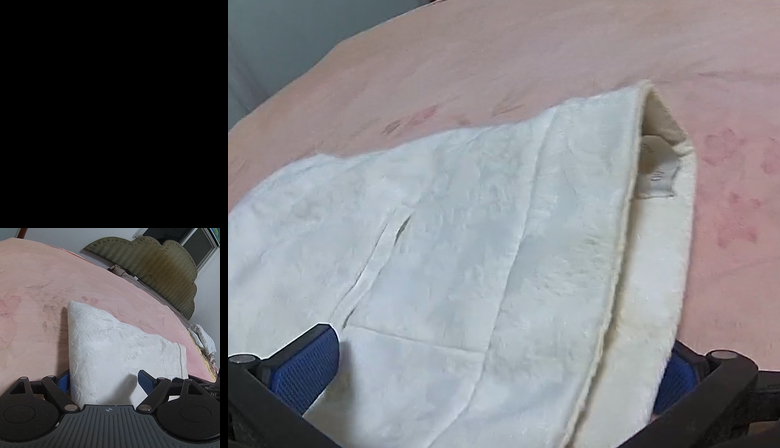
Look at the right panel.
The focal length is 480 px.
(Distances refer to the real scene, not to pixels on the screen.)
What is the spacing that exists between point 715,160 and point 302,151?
0.395 meters

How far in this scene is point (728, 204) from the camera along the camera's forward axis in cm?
17.3

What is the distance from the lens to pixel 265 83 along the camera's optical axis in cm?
109.4

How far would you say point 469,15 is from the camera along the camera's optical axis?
550 mm

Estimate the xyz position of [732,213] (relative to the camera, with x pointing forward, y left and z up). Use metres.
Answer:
(0.170, -0.089, 0.004)

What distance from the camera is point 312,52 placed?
1.206 metres

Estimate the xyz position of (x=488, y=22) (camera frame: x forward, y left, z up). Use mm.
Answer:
(494, 16, 225)

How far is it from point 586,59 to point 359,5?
1263 mm

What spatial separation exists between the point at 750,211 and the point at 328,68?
0.685 metres

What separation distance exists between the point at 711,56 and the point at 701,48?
1.5 cm

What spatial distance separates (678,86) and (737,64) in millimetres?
40

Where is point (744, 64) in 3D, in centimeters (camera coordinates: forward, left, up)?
(23.6, -13.9, 9.2)

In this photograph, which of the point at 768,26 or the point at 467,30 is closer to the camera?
the point at 768,26

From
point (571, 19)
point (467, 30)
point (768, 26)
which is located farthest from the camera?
point (467, 30)

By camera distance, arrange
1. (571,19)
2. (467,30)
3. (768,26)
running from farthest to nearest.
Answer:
1. (467,30)
2. (571,19)
3. (768,26)

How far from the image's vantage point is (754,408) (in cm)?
8.1

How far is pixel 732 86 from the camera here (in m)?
0.226

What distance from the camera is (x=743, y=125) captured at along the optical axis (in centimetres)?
20.2

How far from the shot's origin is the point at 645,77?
27.2 centimetres

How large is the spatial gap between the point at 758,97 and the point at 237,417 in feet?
0.815

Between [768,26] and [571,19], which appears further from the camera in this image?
[571,19]

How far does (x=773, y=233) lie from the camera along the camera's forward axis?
0.506 ft
